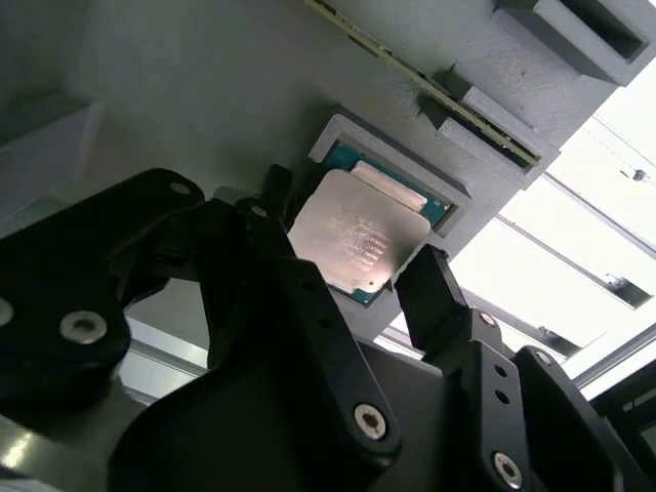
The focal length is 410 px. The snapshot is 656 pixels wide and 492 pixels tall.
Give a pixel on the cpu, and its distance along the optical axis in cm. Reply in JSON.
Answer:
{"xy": [354, 242], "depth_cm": 14.7}

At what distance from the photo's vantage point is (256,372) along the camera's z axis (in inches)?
2.82

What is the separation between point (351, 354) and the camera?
0.241 feet

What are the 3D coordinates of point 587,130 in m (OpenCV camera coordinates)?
(0.095, -0.041, 0.146)

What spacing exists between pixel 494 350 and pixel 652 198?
112 millimetres

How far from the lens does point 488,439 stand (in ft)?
0.227

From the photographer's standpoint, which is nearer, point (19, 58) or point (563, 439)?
point (563, 439)

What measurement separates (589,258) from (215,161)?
0.162m

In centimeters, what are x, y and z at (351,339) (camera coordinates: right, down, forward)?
(0.5, 1.8, 7.7)

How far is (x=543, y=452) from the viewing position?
0.288 ft

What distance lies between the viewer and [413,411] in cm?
7.6

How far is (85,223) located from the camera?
7.9cm

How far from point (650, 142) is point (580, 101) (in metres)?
0.040

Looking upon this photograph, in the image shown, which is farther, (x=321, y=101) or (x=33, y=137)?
(x=321, y=101)

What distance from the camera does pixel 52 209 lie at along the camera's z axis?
16.0cm

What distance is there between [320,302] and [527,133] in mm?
81

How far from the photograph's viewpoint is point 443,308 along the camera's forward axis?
12.3 centimetres

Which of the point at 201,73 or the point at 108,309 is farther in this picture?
the point at 201,73
